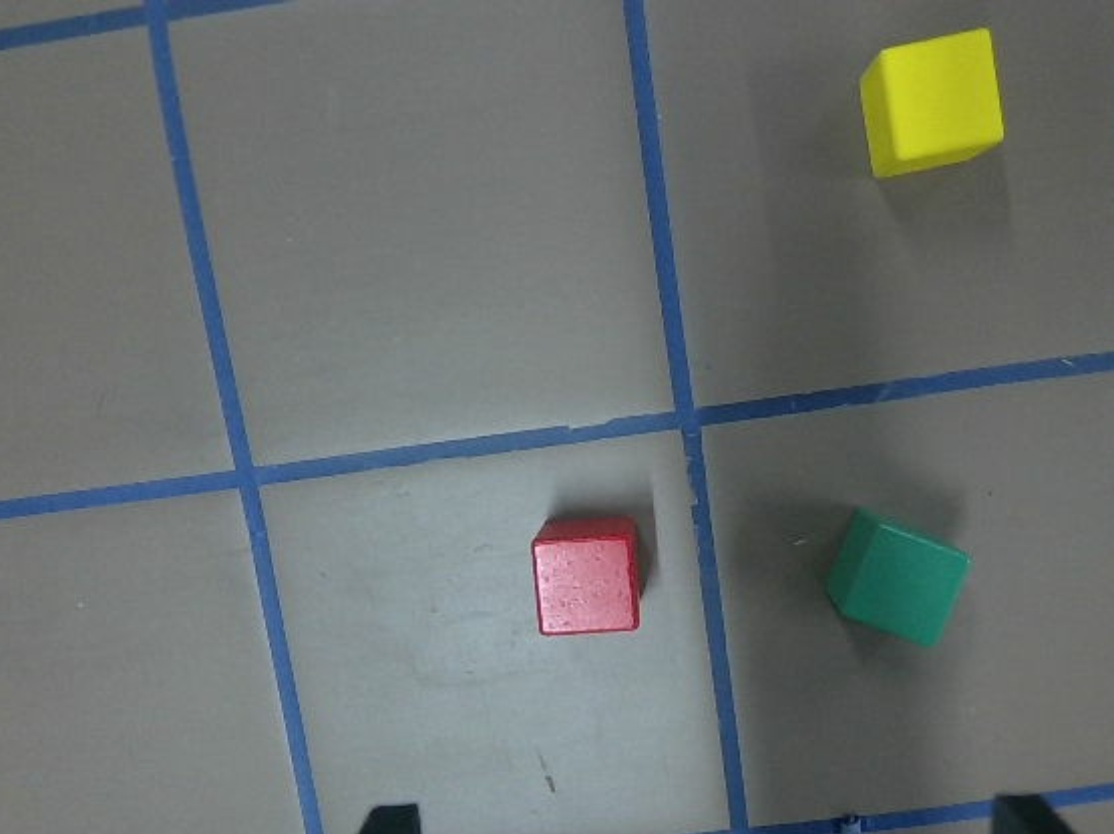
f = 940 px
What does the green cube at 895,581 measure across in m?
0.06m.
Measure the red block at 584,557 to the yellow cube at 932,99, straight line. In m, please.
0.26m.
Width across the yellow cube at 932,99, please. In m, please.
0.06m.
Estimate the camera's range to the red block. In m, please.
0.46m.
